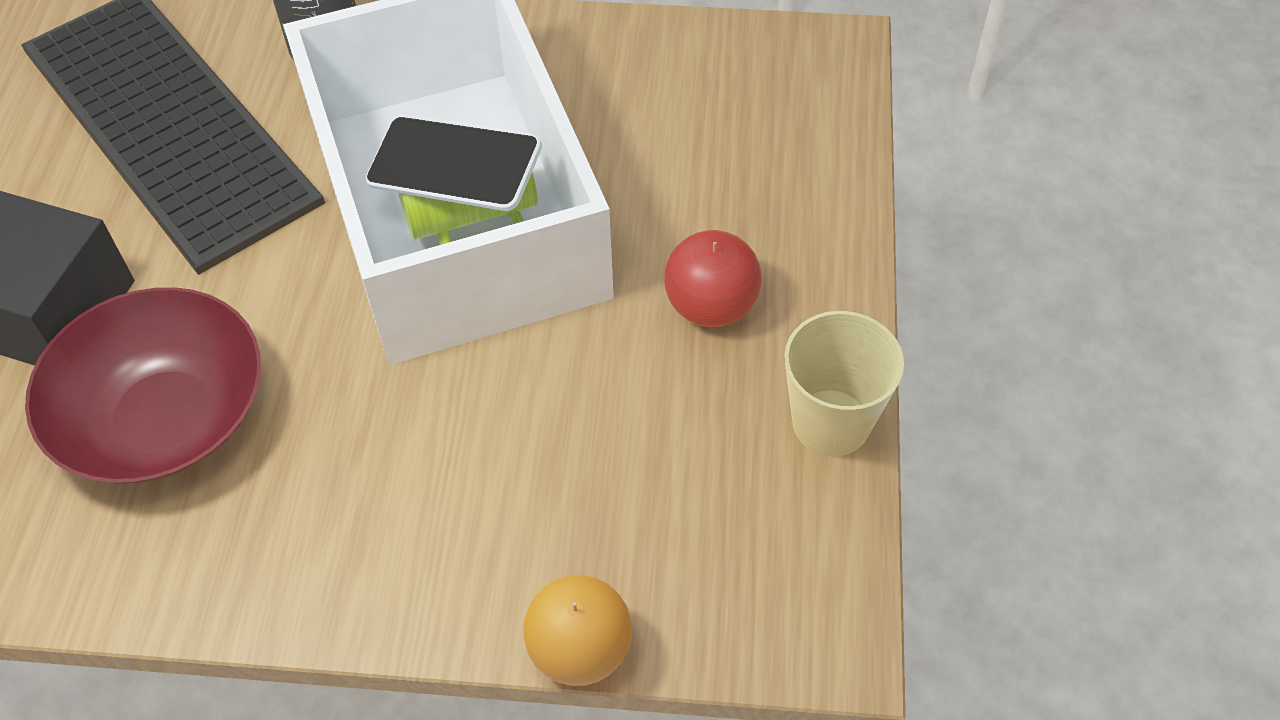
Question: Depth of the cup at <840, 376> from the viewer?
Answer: 110.6 centimeters

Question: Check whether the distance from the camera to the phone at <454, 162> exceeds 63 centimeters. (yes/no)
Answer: yes

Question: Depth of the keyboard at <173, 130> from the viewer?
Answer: 127.3 centimeters

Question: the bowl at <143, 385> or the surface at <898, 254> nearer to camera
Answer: the bowl at <143, 385>

